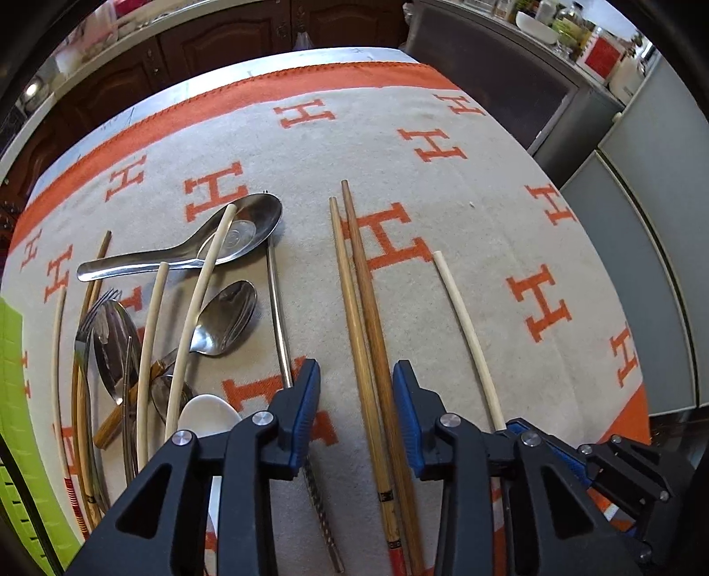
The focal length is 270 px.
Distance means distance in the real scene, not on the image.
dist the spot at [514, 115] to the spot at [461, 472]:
26.4 inches
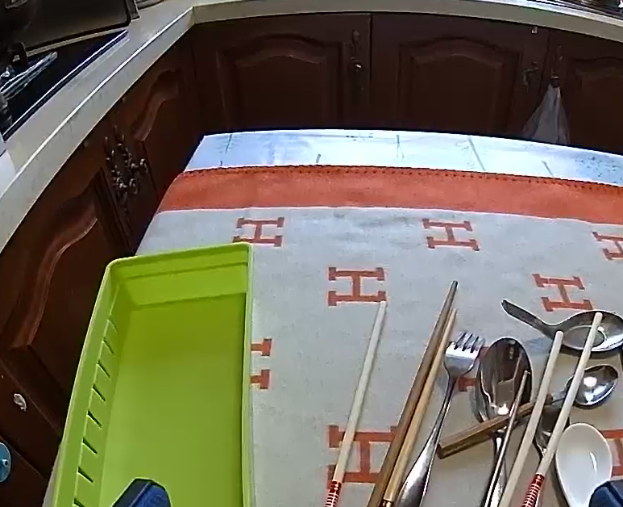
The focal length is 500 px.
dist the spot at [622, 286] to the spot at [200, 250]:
14.2 inches
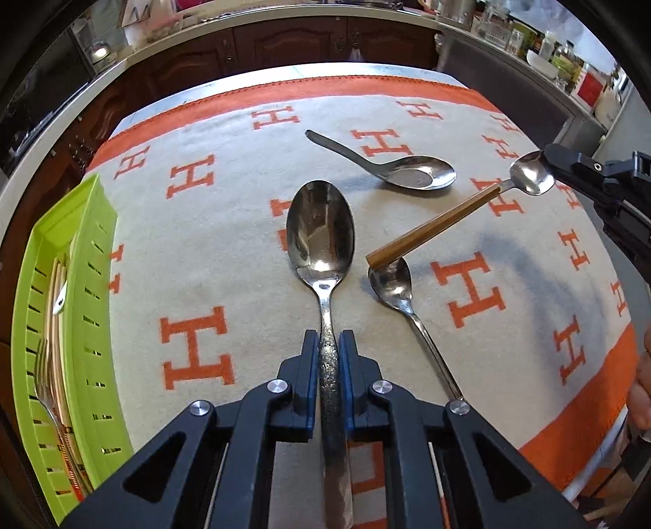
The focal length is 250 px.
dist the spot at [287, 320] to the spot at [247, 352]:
1.1 inches
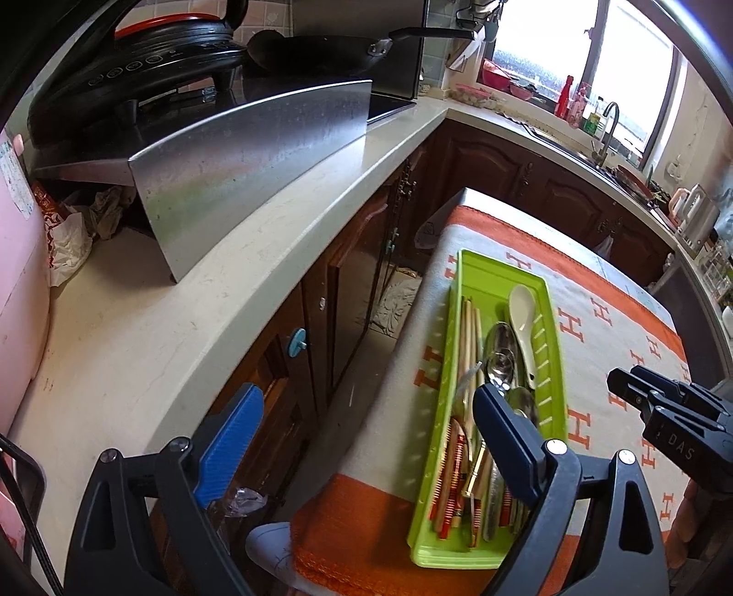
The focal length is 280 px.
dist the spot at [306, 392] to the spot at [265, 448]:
5.4 inches
